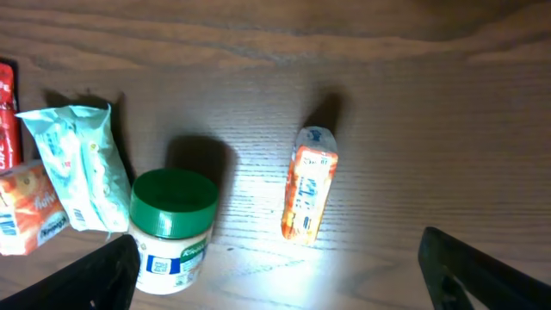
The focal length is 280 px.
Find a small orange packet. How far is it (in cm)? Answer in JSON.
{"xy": [33, 215], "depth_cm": 24.4}
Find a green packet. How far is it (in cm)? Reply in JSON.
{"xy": [70, 129], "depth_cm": 23.2}
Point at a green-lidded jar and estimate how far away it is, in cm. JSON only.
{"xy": [175, 195], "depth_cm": 21.2}
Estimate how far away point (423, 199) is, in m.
0.233
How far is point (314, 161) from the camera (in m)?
0.177
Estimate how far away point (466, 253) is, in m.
0.073
